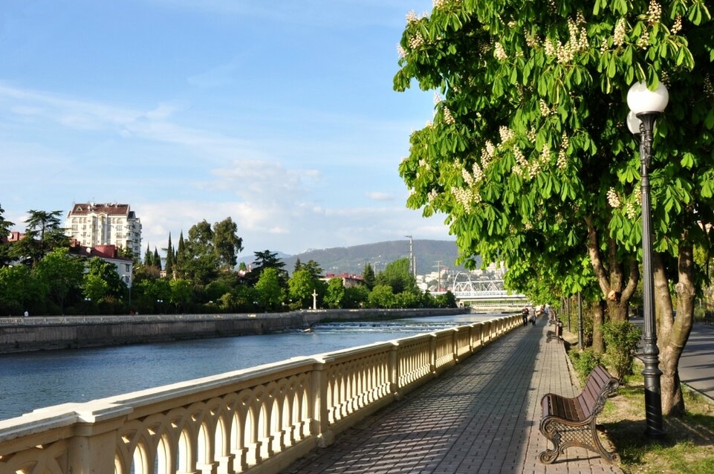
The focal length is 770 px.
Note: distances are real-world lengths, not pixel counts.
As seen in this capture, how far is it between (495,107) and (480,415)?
16.7ft

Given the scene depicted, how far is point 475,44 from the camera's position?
10117mm

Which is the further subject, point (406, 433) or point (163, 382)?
point (163, 382)

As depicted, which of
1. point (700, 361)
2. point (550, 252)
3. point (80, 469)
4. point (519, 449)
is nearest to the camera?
point (80, 469)

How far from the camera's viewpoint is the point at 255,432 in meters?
7.49

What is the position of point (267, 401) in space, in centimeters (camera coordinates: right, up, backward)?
(-91, -168, -783)

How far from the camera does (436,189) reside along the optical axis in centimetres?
1426

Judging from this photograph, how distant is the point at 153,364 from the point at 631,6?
151ft

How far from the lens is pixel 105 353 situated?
59870 mm

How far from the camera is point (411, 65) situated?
9.55m

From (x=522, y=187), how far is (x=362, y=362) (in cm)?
436

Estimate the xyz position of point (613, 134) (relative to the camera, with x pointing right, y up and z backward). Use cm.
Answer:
(313, 126, -946)

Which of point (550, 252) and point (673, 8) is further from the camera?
point (550, 252)

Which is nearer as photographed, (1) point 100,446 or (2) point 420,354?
(1) point 100,446

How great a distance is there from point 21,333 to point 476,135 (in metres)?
56.2

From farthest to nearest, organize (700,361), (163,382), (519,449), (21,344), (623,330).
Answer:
(21,344) → (163,382) → (700,361) → (623,330) → (519,449)

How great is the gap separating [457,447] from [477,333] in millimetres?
20685

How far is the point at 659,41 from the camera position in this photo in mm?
7357

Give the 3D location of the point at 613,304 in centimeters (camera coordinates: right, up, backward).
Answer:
(600, -159, -1818)

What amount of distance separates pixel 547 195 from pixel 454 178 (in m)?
3.65

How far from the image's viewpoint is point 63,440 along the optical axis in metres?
4.45

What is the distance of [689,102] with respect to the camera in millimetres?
8831

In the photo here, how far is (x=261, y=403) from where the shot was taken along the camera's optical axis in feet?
25.2
